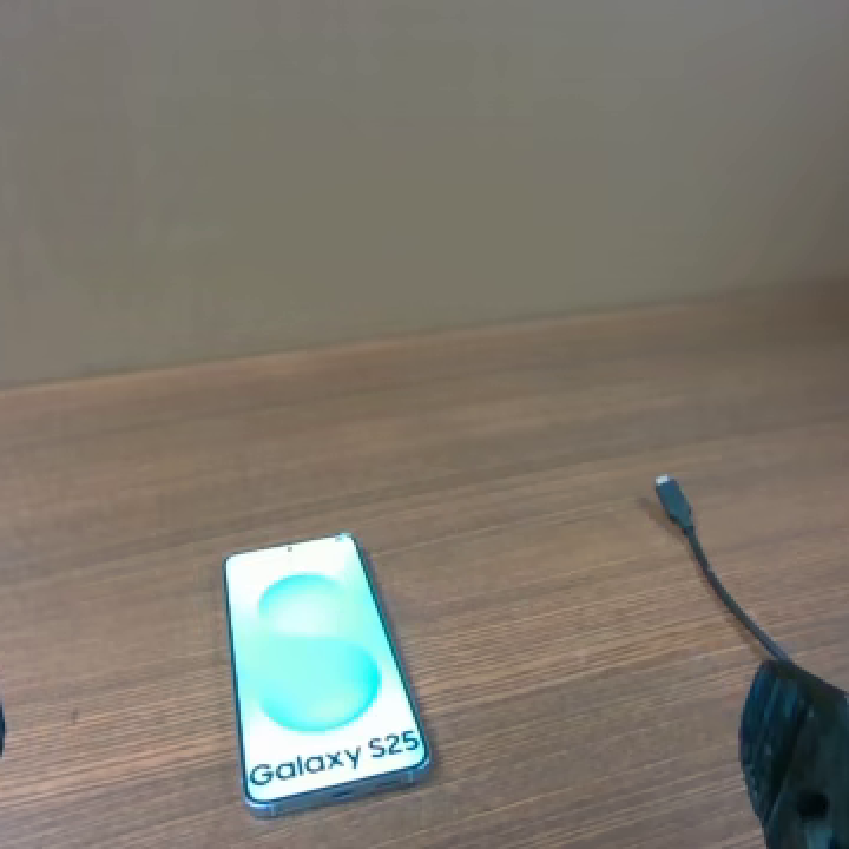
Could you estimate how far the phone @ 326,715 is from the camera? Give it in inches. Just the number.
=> 11.8
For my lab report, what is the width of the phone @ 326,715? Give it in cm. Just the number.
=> 6.9
